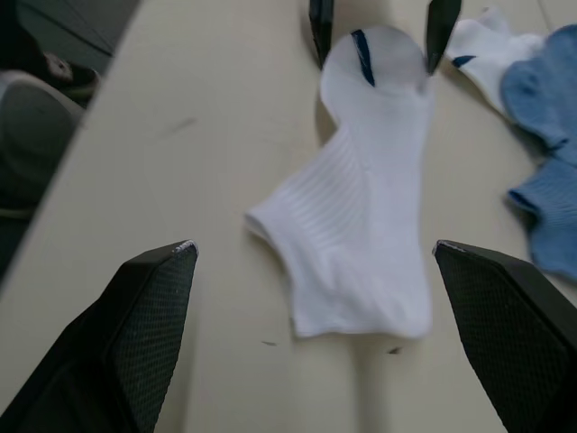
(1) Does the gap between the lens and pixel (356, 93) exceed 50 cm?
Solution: No
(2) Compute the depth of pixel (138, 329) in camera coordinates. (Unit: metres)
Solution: Pixel (138, 329) sits about 0.065 m away.
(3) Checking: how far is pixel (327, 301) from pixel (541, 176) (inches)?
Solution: About 7.5 in apart.
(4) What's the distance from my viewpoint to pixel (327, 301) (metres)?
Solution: That's 0.153 m.
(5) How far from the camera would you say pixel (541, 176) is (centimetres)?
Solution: I'd say 23.9 cm.
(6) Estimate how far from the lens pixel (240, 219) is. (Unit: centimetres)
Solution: Roughly 15.9 cm from the viewpoint.
